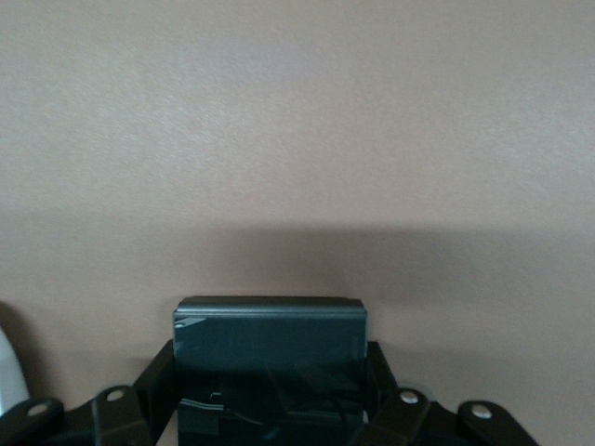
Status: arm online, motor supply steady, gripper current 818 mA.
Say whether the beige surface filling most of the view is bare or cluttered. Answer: mostly bare
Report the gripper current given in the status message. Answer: 818 mA
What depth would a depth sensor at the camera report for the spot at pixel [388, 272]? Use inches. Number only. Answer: 5.8
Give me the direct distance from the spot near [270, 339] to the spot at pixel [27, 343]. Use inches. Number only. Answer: 4.0
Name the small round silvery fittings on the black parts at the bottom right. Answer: screws or bolts
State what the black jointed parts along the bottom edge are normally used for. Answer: They are normally used for gripping and holding objects.
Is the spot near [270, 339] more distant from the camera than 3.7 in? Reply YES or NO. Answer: YES
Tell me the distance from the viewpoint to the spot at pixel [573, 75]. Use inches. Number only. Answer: 5.6
